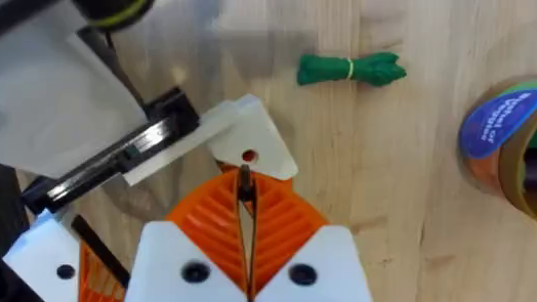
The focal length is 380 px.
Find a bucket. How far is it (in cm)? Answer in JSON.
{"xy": [511, 128], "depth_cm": 33.6}
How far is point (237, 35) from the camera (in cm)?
36.6
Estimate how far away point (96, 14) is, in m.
0.095
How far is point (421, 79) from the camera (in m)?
0.394
